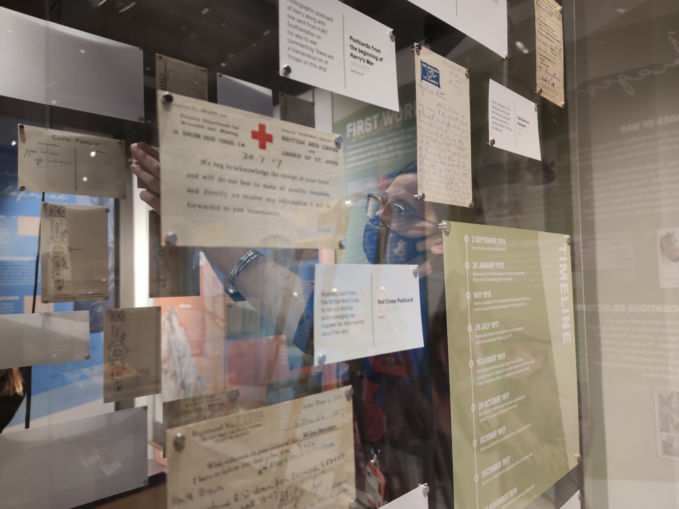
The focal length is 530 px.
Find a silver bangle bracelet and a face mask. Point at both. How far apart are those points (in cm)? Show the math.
Silver bangle bracelet: at (242, 265), depth ≈ 75.8 cm
Face mask: at (388, 244), depth ≈ 94.1 cm
Offset across the image ≈ 22.8 cm
Depth offset = 94.1 − 75.8 = 18.3 cm
Total distance = √(offset across the image² + depth offset²) = √(22.8² + 18.3²) = 29.2 cm
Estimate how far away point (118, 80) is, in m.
0.717
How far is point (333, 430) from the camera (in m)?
0.826
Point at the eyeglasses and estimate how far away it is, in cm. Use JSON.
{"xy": [390, 212], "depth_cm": 96.6}
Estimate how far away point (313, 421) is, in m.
0.805
